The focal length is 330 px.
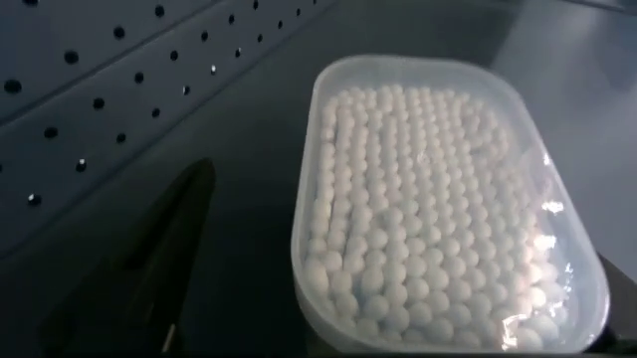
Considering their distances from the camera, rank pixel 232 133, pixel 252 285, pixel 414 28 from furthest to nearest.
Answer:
pixel 414 28, pixel 232 133, pixel 252 285

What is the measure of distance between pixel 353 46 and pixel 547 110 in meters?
0.150

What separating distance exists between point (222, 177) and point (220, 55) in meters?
0.087

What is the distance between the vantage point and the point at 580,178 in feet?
0.567

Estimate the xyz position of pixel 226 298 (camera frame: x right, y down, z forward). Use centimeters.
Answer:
(-4.0, 5.1, 14.7)

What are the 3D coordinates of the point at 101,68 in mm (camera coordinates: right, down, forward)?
(-102, -56, 155)

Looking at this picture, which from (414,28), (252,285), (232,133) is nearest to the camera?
(252,285)

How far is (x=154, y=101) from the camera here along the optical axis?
18.9cm

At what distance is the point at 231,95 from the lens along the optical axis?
22.9 cm

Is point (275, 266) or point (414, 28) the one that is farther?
point (414, 28)

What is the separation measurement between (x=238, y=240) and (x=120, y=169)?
0.084m

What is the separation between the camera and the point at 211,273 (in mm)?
154

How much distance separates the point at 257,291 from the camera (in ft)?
0.490

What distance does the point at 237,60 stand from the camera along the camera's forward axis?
9.08 inches

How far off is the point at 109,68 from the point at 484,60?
248 mm

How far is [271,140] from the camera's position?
207 mm

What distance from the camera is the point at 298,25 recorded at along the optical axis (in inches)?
11.06

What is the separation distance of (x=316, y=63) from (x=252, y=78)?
0.171 ft

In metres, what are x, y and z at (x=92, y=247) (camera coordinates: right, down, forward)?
(-0.110, 0.030, 0.160)

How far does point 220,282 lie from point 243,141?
3.54 inches

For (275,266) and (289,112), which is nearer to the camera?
(275,266)

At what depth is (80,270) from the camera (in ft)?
0.502

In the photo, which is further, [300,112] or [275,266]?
[300,112]
